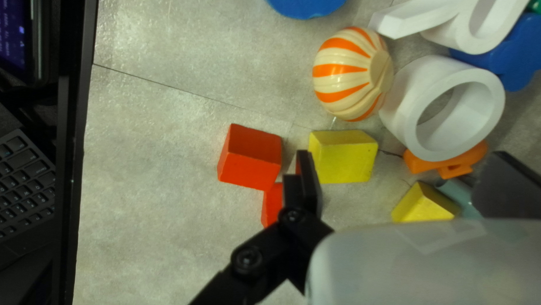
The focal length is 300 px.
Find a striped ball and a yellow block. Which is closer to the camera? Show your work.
Striped ball: pixel (345, 74), depth ≈ 16.6 cm
Yellow block: pixel (342, 157), depth ≈ 20.7 cm
Depths: 16.6 < 20.7
Closer to the camera: striped ball
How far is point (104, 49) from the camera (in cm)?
19.0
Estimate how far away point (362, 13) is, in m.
0.194
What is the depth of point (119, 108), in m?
0.210
